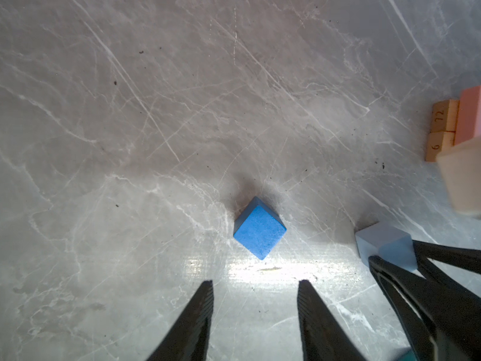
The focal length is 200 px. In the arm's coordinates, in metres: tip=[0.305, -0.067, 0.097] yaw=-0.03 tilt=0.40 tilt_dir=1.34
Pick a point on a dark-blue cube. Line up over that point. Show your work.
Dark-blue cube: pixel (259, 229)
Spot straight below the gripper: (247, 244)
Offset right in the picture ≈ 0.009 m
Offset up in the picture ≈ 0.010 m
Picture right, in the arm's axes = (cos(yaw), sin(yaw)) = (cos(-0.03), sin(-0.03)) = (1.000, -0.030)
Picture up, in the arm's axes = (-sin(yaw), cos(yaw)) = (0.030, 1.000)
Move = offset right * picture right + offset up * picture up = 0.009 * (1.000, -0.030) + 0.010 * (0.030, 1.000) = (0.009, 0.010) m
Target = tip + move = (0.305, -0.067) + (0.009, 0.010) = (0.314, -0.057) m
Length of the move = sqrt(0.009^2 + 0.010^2) = 0.013 m
Lined up to begin with (within 0.02 m)? 0.013 < 0.02, so yes
